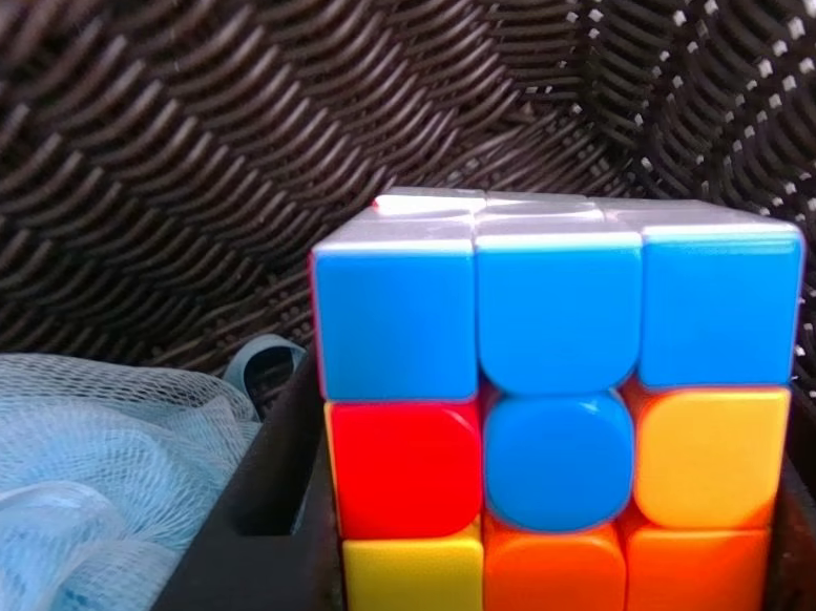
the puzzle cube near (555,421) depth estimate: 8.7 centimetres.
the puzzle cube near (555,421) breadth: 1.9 centimetres.
